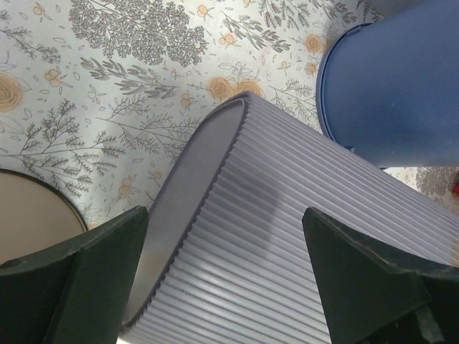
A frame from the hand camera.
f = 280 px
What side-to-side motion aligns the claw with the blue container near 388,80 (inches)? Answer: Estimate: 7.6 in to the right.
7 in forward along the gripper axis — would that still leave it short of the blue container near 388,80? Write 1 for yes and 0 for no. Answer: 1
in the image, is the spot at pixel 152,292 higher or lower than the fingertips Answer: In the image, the spot at pixel 152,292 appears lower than the fingertips.
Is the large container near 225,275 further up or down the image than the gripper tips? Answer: In the image, the large container near 225,275 appears further down.
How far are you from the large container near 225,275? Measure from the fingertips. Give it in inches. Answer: I estimate 1.6 in.
